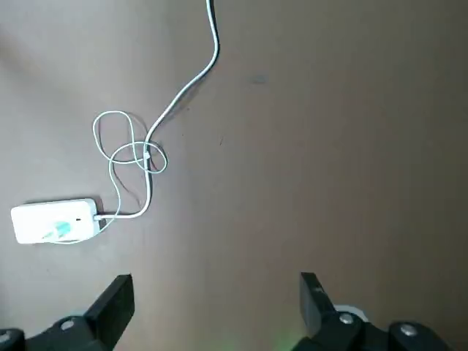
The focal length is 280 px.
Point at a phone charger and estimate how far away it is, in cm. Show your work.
Pixel: (54, 221)
Edge pixels: (13, 225), (93, 218)
Size in pixels = √((93 - 13)² + (225 - 218)²) = 80 px
True size ≈ 18.7 cm
Distance from the camera = focal length · true size / size in pixels = 280 · 18.7 / 80 = 65.5 cm
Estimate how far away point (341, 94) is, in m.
0.60
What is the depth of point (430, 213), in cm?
63.6
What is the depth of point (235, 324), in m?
0.69
